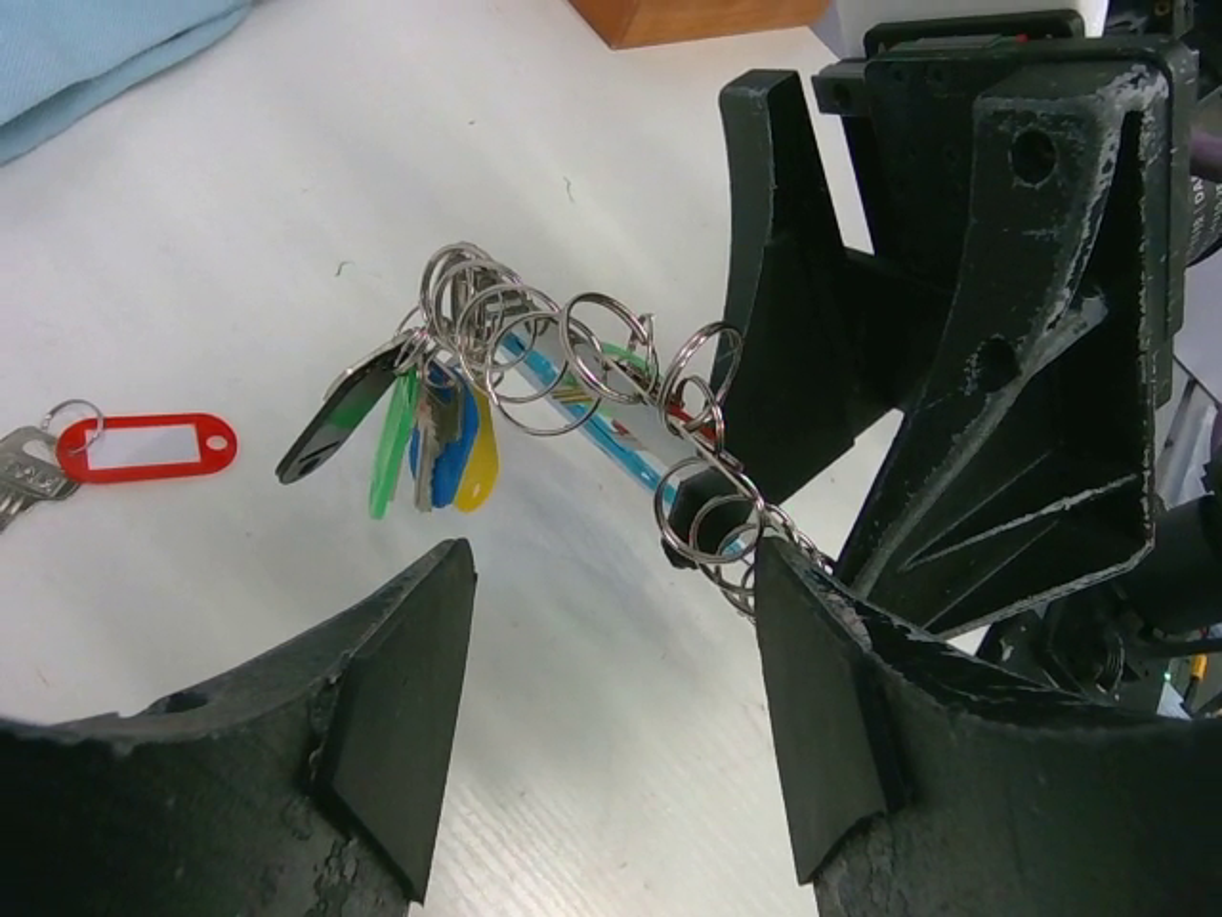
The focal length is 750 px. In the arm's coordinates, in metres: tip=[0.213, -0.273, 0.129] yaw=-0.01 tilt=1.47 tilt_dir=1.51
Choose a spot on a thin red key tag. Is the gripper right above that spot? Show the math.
Thin red key tag: at (146, 447)
Spot straight below the gripper: (462, 702)
Offset right in the image: about -0.111 m
Offset up in the image: about 0.066 m
Image right, in the arm's axes = (cos(yaw), sin(yaw)) = (cos(-0.01), sin(-0.01)) = (1.000, -0.010)
Image up, in the arm's axes = (-sin(yaw), cos(yaw)) = (0.010, 1.000)
Move = offset right * image right + offset up * image up = -0.111 * (1.000, -0.010) + 0.066 * (0.010, 1.000) = (-0.110, 0.067) m
Goal = tip + move = (0.213, -0.273) + (-0.110, 0.067) = (0.103, -0.206) m
Length of the move = sqrt((-0.110)^2 + 0.067^2) = 0.129 m
Lined up (within 0.02 m)? 0.129 >= 0.02, so no
